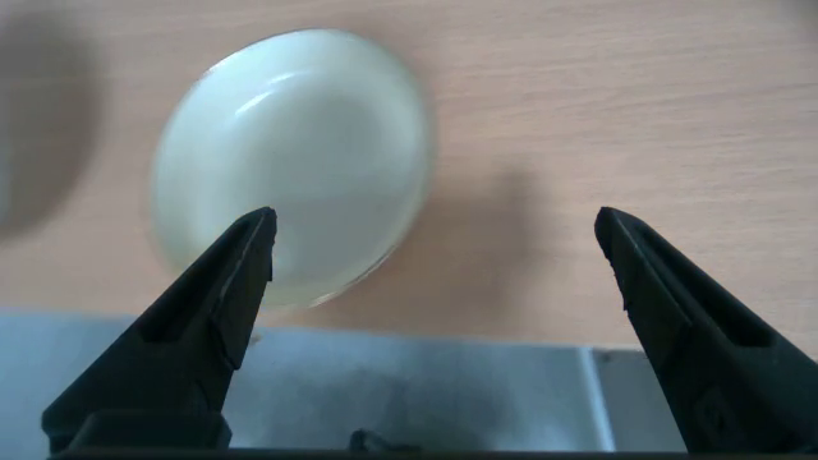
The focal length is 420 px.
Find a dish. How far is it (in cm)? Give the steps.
Pixel: (294, 166)
Opposite edges: (175, 110), (412, 221)
Apparent span = sqrt((412 - 175)**2 + (221 - 110)**2) = 262 px
True span ~ 14.8 cm
Distance from the camera = focal length * true span / apparent span = 420 * 14.8 / 262 = 23.7 cm
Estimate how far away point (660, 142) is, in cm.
20.7
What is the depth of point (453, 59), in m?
0.255
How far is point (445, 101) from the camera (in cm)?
24.4
